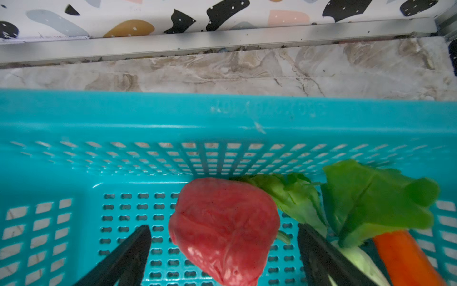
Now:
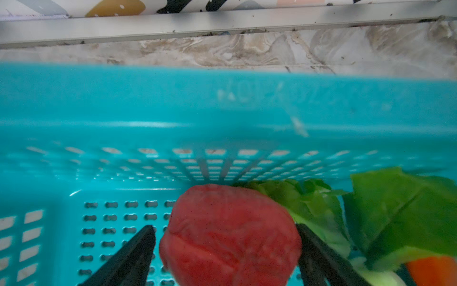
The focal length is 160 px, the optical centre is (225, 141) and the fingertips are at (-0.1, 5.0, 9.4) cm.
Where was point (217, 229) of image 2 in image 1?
[214, 209]
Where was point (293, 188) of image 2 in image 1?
[279, 180]
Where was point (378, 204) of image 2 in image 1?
[345, 192]
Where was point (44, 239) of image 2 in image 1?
[72, 223]
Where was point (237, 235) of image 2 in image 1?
[229, 213]
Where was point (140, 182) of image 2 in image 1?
[151, 176]
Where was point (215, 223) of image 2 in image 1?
[212, 204]
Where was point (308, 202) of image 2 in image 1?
[291, 192]
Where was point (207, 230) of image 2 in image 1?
[207, 209]
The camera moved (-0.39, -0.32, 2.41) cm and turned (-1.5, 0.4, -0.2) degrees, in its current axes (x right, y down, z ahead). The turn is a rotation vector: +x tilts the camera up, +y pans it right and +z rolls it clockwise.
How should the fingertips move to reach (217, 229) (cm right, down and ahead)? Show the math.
Match in image 1: (214, 209)
Lens distortion: small
Corrected for the turn = (214, 209) rotated by (1.5, -0.4, 0.2) degrees = (213, 204)
Parallax in y = 204 - 229 = -25 px
Pixels from centre = 204 - 141 = 63 px
Depth = (focal length * move down - pixels from centre * move ahead) / parallax = (160 * (-0.32) - 63 * 2.41) / (-25) = (-51.2 - 151.83) / (-25) = -203.03 / (-25) = 8.1 cm
Right of the camera ≈ -0.4 cm
Down from the camera ≈ 4.2 cm
Offset = (right, down, depth) - fingertips = (-0.4, 4.2, 8.1) - (-0.1, 5.0, 9.4) = (-0.3, -0.8, -1.3) cm
Between the fingers? maybe
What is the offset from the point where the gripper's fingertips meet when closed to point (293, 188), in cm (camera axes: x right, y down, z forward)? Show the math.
Match in image 1: (279, 180)
Lens distortion: small
Corrected for the turn = (279, 180) rotated by (1.5, -0.4, 0.2) degrees = (277, 176)
Parallax in x = 277 - 293 = -16 px
Pixels from centre = 277 - 225 = 52 px
Depth = (focal length * move right - pixels from centre * move ahead) / parallax = (160 * (-0.39) - 52 * 2.41) / (-16) = (-62.4 - 125.32) / (-16) = -187.72 / (-16) = 11.7 cm
Right of the camera ≈ 5.0 cm
Down from the camera ≈ 3.2 cm
Offset = (right, down, depth) - fingertips = (5.0, 3.2, 11.7) - (-0.1, 5.0, 9.4) = (5.1, -1.8, 2.3) cm
Between the fingers? no
